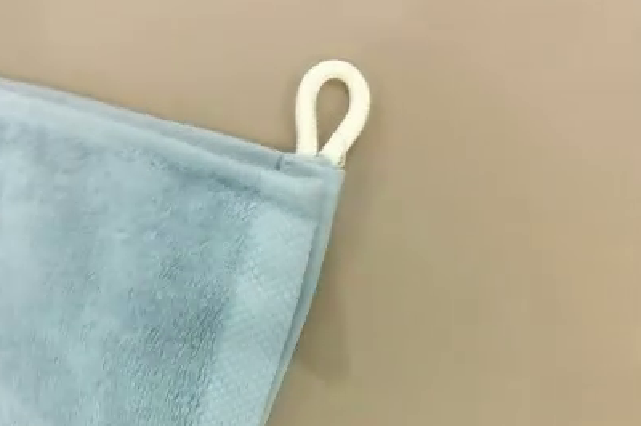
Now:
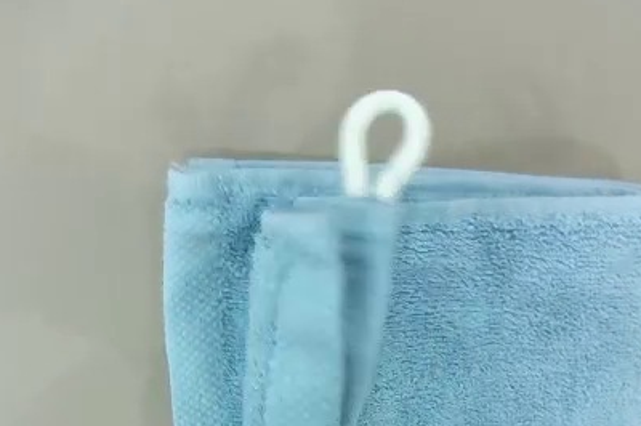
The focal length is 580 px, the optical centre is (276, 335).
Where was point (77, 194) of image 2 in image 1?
out of view
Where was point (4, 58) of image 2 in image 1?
out of view
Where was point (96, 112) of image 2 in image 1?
out of view
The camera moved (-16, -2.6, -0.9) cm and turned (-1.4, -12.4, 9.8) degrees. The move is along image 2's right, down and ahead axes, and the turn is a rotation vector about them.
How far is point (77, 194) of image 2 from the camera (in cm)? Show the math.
Same point in image 1: out of view, so can't triangulate
Depth ~ 18.6 cm
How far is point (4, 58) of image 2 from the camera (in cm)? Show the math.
Same point in image 1: out of view, so can't triangulate
Depth ~ 17.4 cm
